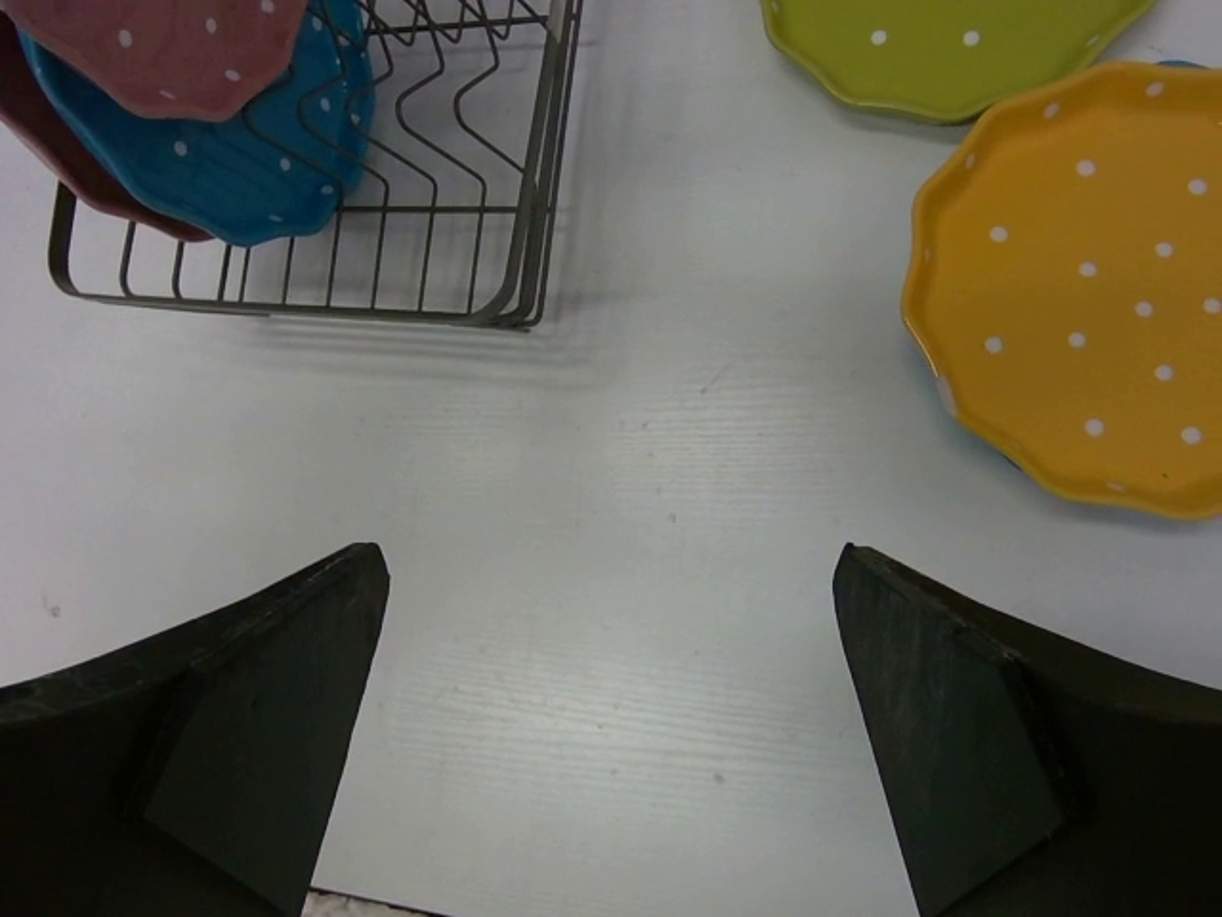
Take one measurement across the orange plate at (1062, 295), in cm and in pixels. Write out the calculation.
Actual size ≈ 17.7 cm
Edges: (1062, 83), (1062, 495)
Apparent size = 495 - 83 = 412 px
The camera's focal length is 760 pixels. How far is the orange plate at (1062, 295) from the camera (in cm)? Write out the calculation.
Depth = focal length * actual size / apparent size = 760 * 17.7 / 412 = 32.7 cm
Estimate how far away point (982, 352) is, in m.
0.321
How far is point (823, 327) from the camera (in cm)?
37.7
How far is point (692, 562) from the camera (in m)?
0.384
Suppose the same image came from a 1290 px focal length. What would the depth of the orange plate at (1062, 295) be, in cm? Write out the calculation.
Depth = focal length * actual size / apparent size = 1290 * 17.7 / 412 = 55.4 cm
